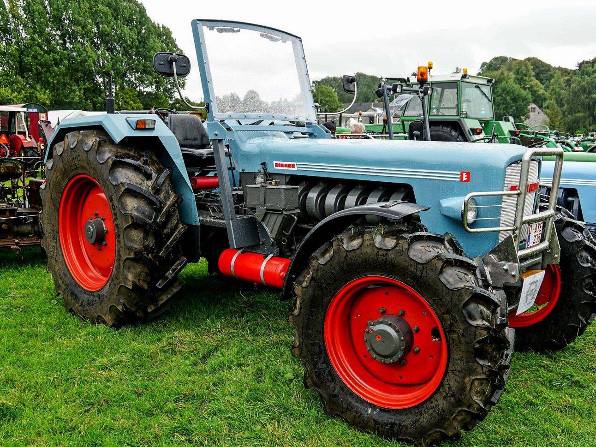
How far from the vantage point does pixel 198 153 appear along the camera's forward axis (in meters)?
4.42

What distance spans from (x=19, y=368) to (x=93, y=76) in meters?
36.1

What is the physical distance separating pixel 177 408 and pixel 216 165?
1844 mm

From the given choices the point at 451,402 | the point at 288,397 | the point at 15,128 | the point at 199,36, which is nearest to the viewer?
the point at 451,402

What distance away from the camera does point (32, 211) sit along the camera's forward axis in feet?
18.2

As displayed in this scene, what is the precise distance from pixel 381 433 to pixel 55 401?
6.18ft

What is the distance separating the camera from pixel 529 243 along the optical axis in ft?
9.85

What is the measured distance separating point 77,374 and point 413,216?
2345mm

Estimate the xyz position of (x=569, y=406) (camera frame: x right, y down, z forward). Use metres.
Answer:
(1.62, 1.10, 2.98)

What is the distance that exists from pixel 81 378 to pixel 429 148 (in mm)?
2588

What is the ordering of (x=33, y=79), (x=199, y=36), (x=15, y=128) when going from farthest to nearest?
(x=33, y=79)
(x=15, y=128)
(x=199, y=36)

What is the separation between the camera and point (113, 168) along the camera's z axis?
376 cm

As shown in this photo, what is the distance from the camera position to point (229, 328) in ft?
13.2

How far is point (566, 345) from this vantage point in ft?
12.2

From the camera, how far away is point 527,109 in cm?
5341

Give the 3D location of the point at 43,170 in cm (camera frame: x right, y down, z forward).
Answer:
(-321, -66, 612)

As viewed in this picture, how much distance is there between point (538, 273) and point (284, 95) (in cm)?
247

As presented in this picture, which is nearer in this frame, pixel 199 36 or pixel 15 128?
pixel 199 36

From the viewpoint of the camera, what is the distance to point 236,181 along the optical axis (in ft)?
12.9

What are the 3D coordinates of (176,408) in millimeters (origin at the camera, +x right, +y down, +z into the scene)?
(-707, 1073, 2837)

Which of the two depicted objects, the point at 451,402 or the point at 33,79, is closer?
the point at 451,402

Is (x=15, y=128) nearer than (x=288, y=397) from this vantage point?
No

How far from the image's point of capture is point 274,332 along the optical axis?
13.0 ft
